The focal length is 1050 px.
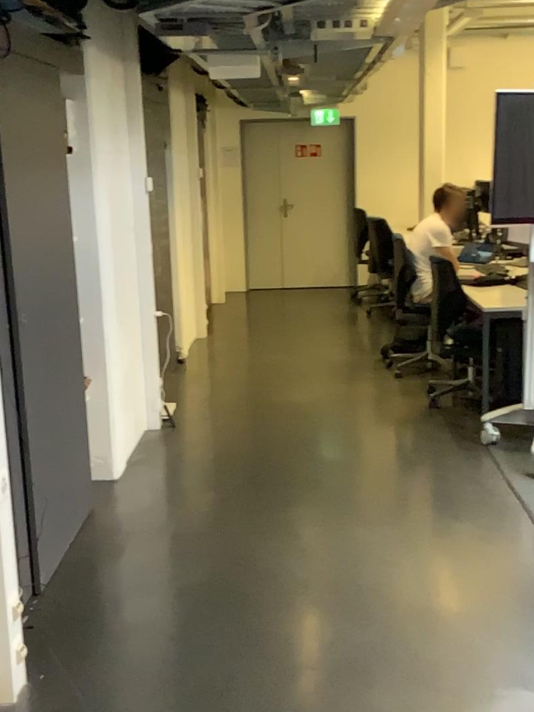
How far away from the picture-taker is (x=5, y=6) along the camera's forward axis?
354 centimetres

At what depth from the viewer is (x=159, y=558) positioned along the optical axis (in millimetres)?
4290

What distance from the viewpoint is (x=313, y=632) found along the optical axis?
3.59 meters

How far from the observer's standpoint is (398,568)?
4126mm

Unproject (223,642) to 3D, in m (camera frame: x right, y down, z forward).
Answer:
(-0.15, 0.97, 3.54)

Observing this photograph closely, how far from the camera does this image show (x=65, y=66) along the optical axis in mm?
4276

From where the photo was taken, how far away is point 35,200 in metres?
4.03

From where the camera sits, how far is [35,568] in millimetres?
4105

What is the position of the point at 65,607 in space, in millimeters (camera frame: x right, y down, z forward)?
(-739, 923, 3857)

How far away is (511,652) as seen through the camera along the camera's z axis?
341 centimetres

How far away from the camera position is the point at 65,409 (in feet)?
15.0
